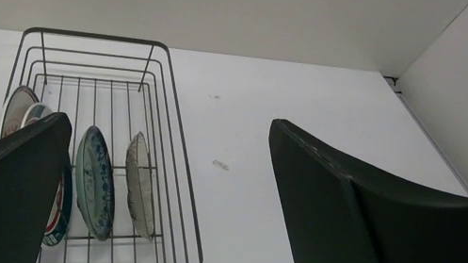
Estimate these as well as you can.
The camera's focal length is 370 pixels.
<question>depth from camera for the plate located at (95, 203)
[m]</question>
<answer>Around 0.426 m.</answer>
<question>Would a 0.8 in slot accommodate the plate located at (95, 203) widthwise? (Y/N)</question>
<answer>N.</answer>
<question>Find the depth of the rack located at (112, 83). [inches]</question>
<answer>Around 28.0 in.</answer>
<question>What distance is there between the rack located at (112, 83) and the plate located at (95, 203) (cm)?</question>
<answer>Around 31.8 cm.</answer>
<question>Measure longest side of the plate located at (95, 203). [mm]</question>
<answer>Around 130 mm.</answer>
